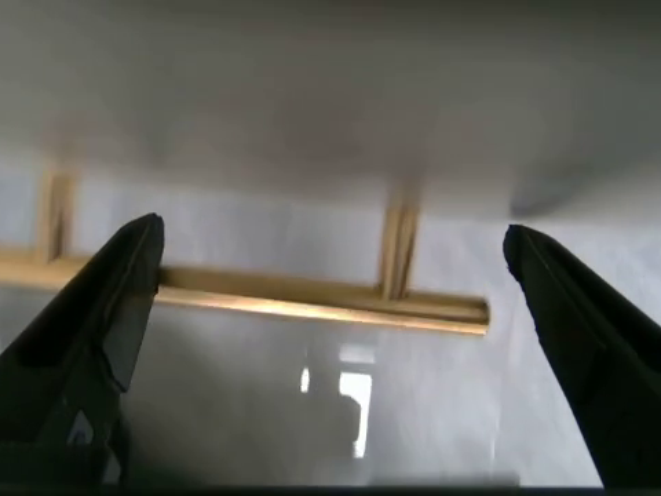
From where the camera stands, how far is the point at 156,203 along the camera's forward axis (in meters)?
0.532

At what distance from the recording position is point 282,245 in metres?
0.548

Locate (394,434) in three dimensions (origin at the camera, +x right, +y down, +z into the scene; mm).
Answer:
(81, 239, 583)

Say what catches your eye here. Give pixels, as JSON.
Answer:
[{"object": "handle", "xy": [211, 287]}]

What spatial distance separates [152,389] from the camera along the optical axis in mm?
555

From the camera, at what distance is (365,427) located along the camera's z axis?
1.900ft

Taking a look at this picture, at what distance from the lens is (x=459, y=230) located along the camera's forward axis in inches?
22.15

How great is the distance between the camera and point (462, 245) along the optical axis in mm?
565

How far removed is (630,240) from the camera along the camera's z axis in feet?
1.907

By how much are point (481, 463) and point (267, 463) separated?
0.276 m

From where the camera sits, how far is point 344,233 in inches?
21.75

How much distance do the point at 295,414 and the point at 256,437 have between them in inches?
2.30

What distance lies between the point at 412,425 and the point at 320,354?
5.94 inches

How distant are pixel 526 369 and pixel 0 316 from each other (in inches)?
26.08

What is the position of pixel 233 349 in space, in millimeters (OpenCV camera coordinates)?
(-121, 126, 557)
